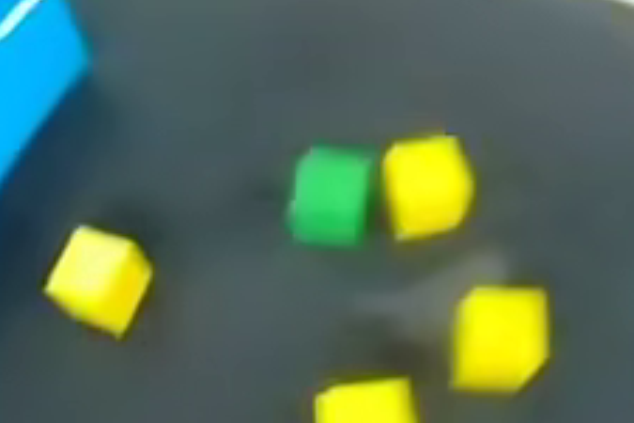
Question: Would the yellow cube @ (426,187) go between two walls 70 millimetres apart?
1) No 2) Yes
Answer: 2

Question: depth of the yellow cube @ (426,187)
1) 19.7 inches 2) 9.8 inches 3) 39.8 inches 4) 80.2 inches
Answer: 2

